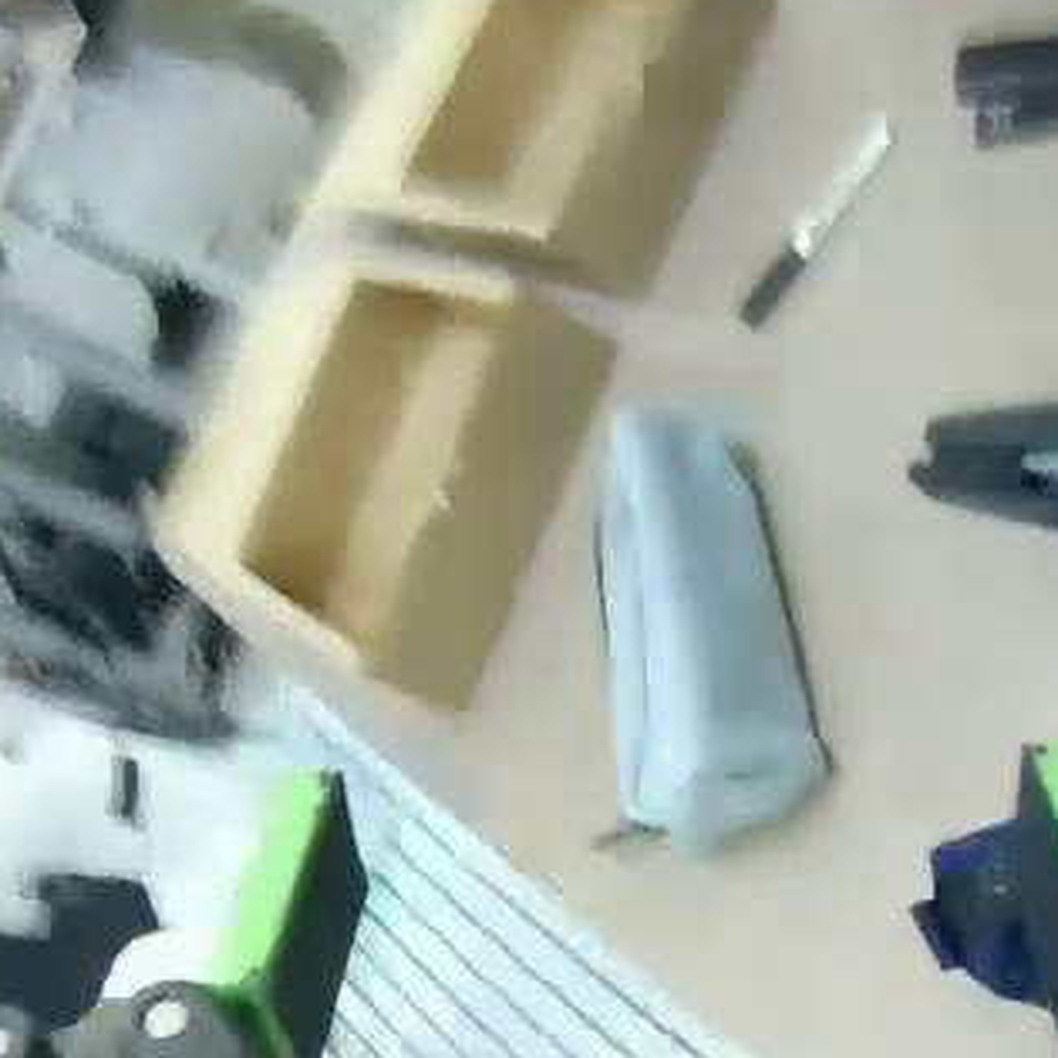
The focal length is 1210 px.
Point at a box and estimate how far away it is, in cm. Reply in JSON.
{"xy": [382, 456], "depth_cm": 85.7}
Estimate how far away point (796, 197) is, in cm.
69.1
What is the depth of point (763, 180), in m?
0.71
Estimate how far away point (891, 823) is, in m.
0.52
